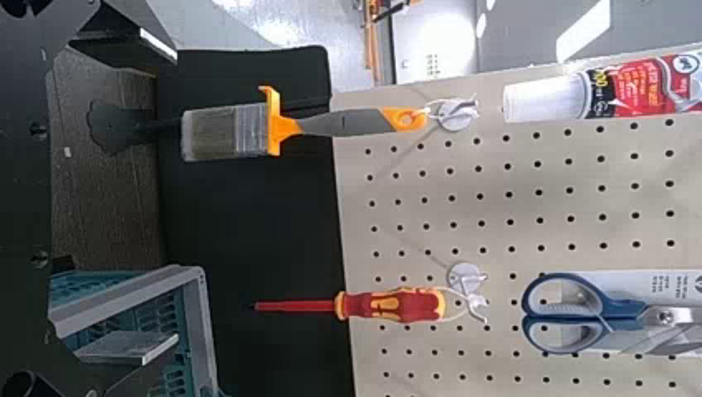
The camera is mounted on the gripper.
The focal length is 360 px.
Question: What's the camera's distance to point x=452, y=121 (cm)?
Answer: I'd say 37.3 cm.

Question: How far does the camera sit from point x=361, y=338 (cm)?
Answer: It's roughly 42.2 cm from the lens.

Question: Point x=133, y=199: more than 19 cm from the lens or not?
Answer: Yes.

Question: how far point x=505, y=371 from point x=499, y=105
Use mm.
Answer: They're about 287 mm apart.

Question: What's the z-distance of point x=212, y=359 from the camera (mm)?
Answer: Depth: 342 mm.

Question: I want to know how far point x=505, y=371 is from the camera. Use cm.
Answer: Point x=505, y=371 sits about 39.1 cm away.

